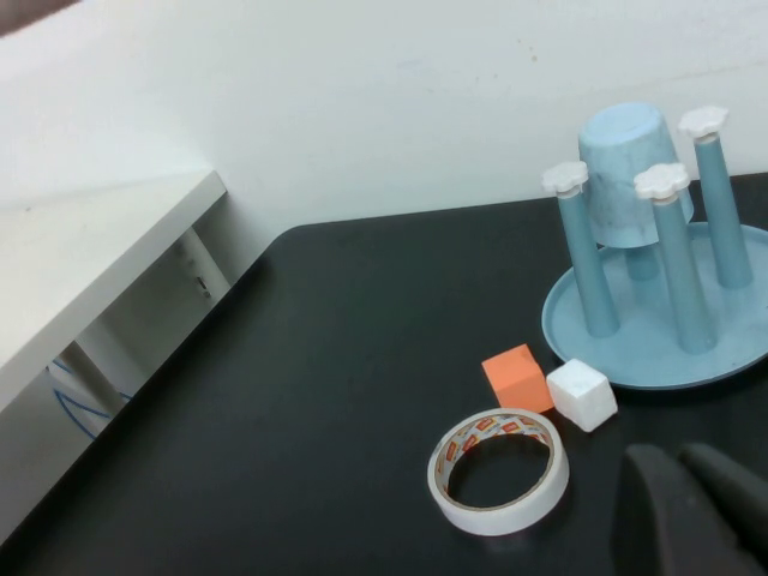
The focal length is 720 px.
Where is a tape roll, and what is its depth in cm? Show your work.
Pixel: (505, 519)
Endpoints: (437, 502), (561, 440)
Size in the image = √((561 - 437)² + (502 - 440)²) = 139 px
Real size ≈ 8.3 cm
Depth = focal length × real size / size in the image = 720 × 8.3 / 139 = 43.0 cm
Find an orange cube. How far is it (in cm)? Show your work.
Pixel: (516, 377)
Endpoints: (505, 352), (530, 411)
Size in the image = √((530 - 505)² + (411 - 352)²) = 64 px
Real size ≈ 4.4 cm
Depth = focal length × real size / size in the image = 720 × 4.4 / 64 = 49.5 cm
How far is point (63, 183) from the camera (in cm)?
116.9
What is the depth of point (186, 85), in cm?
91.0
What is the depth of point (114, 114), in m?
1.007
